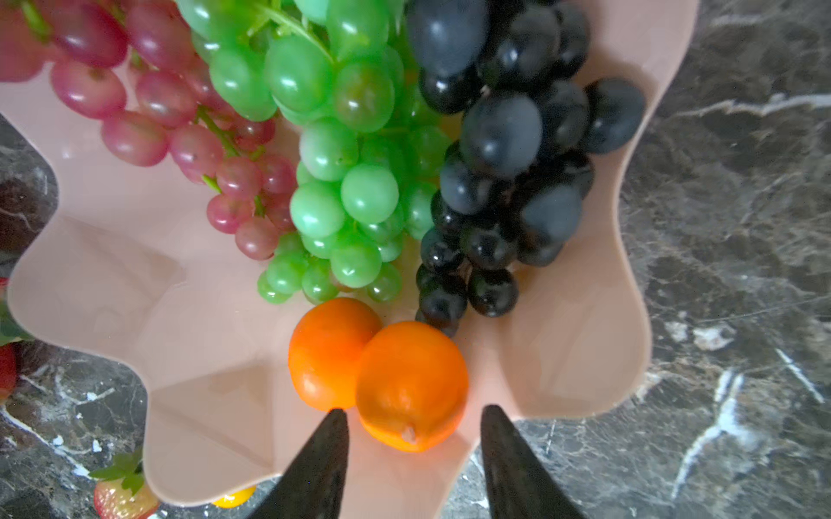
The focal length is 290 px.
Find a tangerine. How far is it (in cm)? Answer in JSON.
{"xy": [411, 398], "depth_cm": 9.4}
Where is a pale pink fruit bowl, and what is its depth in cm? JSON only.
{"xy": [134, 287], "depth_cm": 14.3}
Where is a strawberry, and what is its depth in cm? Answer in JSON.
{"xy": [125, 500], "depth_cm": 18.6}
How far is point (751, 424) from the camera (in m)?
0.14
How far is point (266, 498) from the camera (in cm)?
6.1
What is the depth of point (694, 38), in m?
0.12
